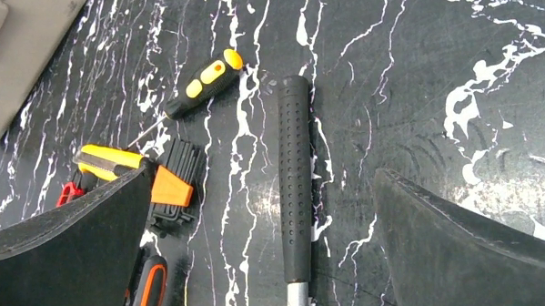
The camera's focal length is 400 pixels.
| the black-and-yellow screwdriver at pixel (217, 72) → the handle at pixel (295, 172) length | 10.4 cm |
| the handle at pixel (295, 172) aperture needed | 1.9 cm |
| the handle at pixel (295, 172) distance from viewpoint | 24.0 cm |
| real length of the handle at pixel (295, 172) | 12.5 cm |
